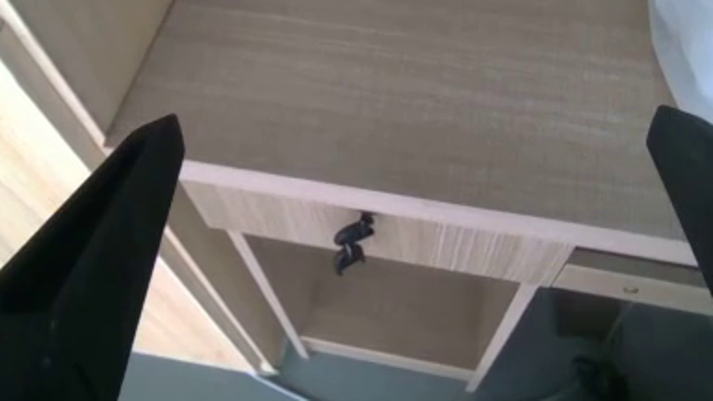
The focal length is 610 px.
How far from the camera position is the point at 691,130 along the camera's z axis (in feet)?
0.374

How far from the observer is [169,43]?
41.4cm

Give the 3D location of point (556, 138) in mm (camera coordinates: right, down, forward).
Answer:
(120, -38, 366)

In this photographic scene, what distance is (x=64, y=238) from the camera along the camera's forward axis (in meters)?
0.093

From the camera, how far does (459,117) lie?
1.232 ft

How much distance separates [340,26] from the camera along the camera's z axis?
416mm

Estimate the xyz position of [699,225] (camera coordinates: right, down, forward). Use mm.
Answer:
(63, 5, 112)

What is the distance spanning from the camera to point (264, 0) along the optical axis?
16.95 inches

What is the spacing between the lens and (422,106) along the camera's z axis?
1.251 feet

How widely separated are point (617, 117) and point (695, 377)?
74.6 centimetres

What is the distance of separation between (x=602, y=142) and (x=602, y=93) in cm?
3.8

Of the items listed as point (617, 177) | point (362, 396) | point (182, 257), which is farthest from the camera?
point (362, 396)

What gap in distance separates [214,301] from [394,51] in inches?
13.95

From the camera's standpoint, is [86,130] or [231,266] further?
[231,266]

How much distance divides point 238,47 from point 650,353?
33.23 inches

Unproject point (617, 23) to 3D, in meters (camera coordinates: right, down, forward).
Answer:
(0.179, -0.122, 0.409)

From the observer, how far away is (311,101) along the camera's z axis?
38.6 cm

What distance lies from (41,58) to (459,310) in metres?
0.700

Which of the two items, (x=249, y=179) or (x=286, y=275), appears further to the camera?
(x=286, y=275)

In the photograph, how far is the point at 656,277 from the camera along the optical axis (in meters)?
0.421

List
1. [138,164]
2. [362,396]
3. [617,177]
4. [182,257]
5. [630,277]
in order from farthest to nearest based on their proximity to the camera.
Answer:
1. [362,396]
2. [182,257]
3. [630,277]
4. [617,177]
5. [138,164]

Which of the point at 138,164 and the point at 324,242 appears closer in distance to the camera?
the point at 138,164

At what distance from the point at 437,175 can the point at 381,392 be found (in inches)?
26.55
